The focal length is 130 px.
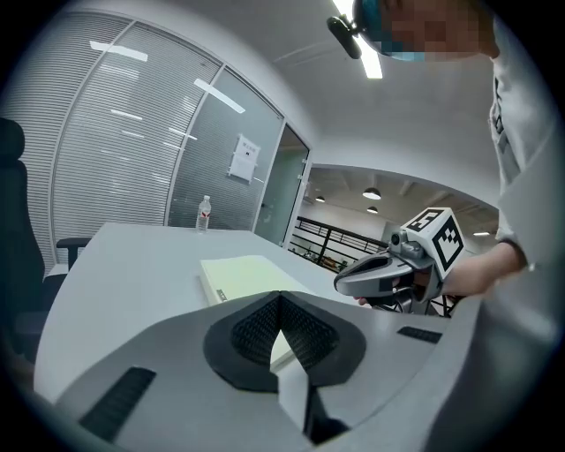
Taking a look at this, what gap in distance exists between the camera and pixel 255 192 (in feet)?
5.606

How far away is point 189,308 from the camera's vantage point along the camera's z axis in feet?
0.765

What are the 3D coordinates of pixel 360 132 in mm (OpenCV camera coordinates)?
(1499, -1760, 1930)

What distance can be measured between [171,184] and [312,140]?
249.2 centimetres

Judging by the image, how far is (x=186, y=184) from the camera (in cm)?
105.0

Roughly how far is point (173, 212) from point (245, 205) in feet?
2.764

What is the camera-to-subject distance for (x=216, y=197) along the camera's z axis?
1.334 metres

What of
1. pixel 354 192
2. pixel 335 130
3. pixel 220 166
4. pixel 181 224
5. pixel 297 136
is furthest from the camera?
pixel 354 192

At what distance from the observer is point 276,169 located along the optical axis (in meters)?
2.077

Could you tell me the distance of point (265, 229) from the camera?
237.3 centimetres

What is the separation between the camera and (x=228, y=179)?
136.5cm

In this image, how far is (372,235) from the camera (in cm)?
422.0

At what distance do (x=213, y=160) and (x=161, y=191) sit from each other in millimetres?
574

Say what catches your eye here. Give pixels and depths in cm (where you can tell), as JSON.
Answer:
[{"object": "water bottle", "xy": [204, 214]}, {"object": "folder", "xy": [243, 275], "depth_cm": 34.4}]

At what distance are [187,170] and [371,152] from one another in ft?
8.685

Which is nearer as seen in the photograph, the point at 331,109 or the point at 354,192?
the point at 331,109

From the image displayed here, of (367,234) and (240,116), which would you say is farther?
(367,234)

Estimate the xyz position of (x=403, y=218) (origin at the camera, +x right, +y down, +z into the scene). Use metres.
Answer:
(4.308, -0.320, 3.621)
